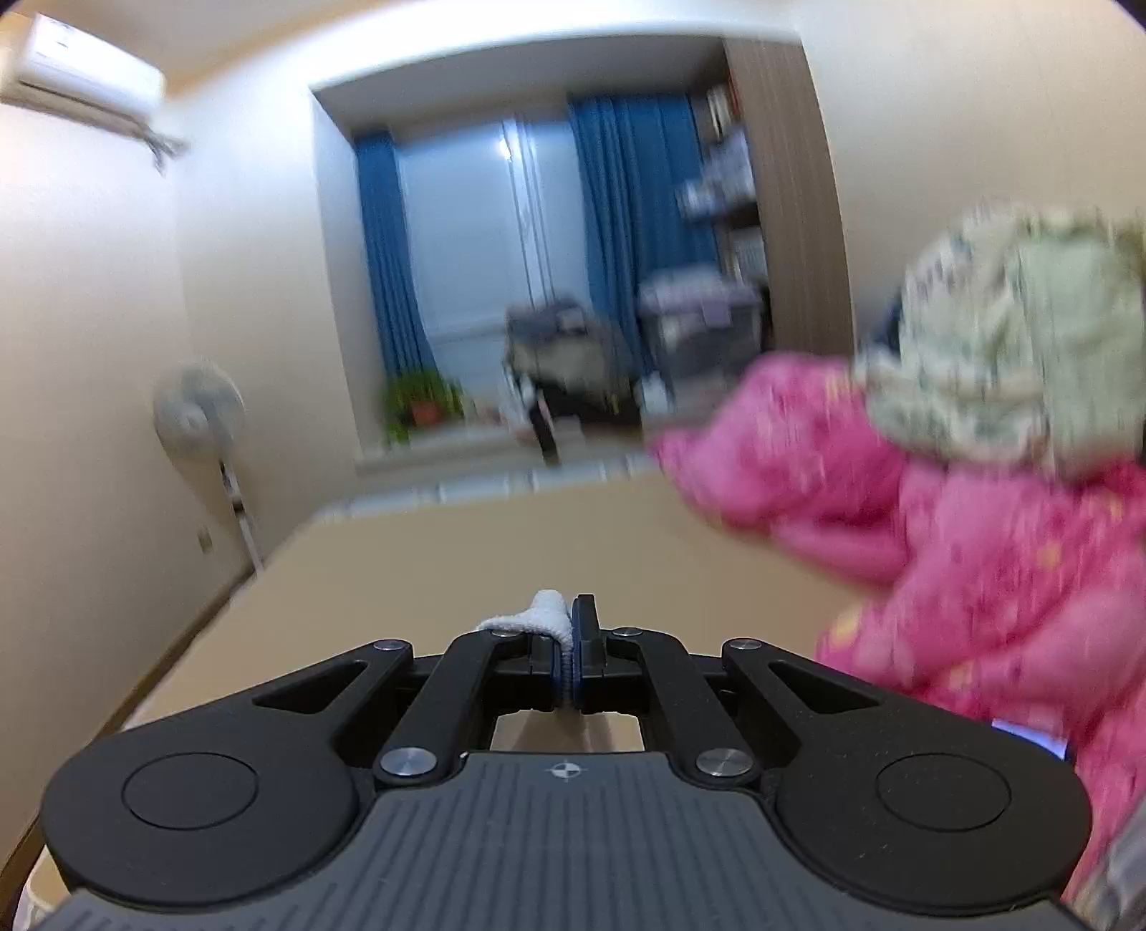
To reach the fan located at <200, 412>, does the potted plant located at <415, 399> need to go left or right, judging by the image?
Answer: Left
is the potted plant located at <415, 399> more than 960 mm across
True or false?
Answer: False
